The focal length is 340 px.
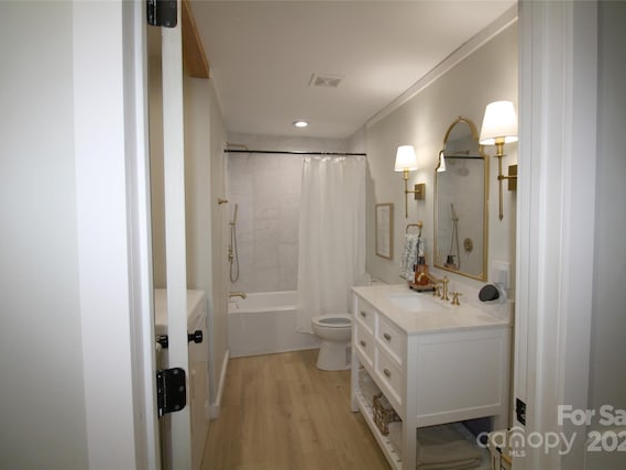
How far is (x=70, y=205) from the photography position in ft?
1.87

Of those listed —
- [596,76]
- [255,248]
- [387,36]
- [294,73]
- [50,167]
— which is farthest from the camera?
[255,248]

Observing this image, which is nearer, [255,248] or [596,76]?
[596,76]

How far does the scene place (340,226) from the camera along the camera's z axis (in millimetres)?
3495

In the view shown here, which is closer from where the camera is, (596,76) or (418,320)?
(596,76)

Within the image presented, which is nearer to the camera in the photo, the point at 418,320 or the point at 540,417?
the point at 540,417

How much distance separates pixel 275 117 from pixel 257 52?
4.46ft

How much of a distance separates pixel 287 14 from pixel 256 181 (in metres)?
2.62

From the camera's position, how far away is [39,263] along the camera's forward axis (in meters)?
0.57

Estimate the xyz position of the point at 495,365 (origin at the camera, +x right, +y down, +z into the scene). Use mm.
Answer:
(912, 653, 1682)

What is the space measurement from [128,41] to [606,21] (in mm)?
1018

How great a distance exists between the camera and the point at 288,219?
4331 millimetres

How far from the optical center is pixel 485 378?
1676 millimetres

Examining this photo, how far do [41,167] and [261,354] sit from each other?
3.29m

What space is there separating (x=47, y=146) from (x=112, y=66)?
0.17 meters

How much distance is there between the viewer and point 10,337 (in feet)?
1.87

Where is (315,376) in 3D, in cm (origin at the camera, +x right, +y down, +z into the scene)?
(2, 127, 306)

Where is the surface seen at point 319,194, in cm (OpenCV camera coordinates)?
(7, -42, 350)

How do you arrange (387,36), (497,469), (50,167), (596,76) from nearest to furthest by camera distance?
(50,167)
(596,76)
(497,469)
(387,36)

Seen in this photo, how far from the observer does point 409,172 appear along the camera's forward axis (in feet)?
8.84

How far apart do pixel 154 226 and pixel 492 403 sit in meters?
2.08

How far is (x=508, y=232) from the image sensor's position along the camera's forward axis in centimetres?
172

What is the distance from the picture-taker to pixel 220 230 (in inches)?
116
